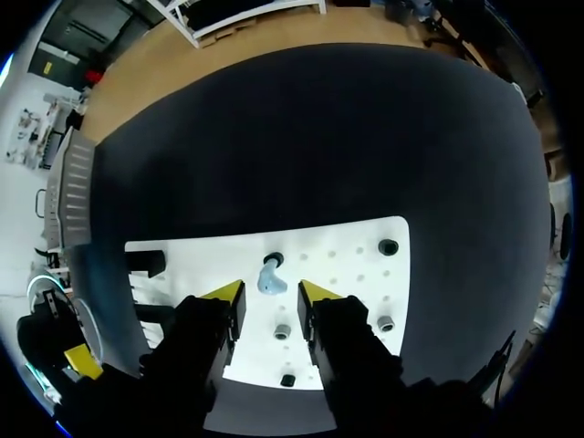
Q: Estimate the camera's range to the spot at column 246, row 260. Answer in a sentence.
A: From the viewpoint of this photo, the spot at column 246, row 260 is 14.5 centimeters away.
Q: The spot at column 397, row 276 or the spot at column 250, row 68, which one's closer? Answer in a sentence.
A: Of the two, the spot at column 250, row 68 and the spot at column 397, row 276, the one nearest the camera is the spot at column 397, row 276.
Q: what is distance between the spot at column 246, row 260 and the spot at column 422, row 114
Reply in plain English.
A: Straight-line distance, the spot at column 246, row 260 to the spot at column 422, row 114: 19.8 centimeters.
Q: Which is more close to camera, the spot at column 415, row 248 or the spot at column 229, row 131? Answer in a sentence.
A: Between the spot at column 229, row 131 and the spot at column 415, row 248, the nearer to the camera turns out to be the spot at column 415, row 248.
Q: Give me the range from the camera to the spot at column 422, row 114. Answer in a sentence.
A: The depth of the spot at column 422, row 114 is 11.9 centimeters.
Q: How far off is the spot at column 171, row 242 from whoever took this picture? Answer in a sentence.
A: The z-distance from the camera to the spot at column 171, row 242 is 16.5 centimeters.
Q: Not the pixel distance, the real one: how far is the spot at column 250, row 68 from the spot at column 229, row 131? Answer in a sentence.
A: The straight-line distance between the spot at column 250, row 68 and the spot at column 229, row 131 is 8.0 centimeters.
